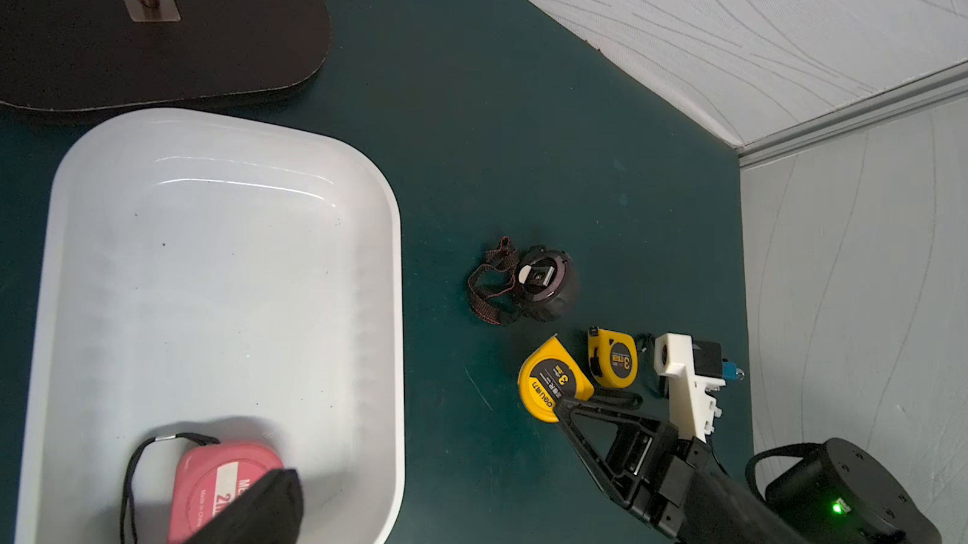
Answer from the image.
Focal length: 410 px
the black tape measure at 544,285 offset from gripper (L/R) (mm): right: 43
the storage box at 384,215 left/right from fingers (mm): left: 76
hand lateral shift for the pink tape measure at 203,487 (mm): left: 165
the yellow tape measure at 550,383 sideways distance from gripper (mm): right: 45
the black tape measure at 544,285 forward offset from the jaw tips along the gripper's pointing direction (mm): 246
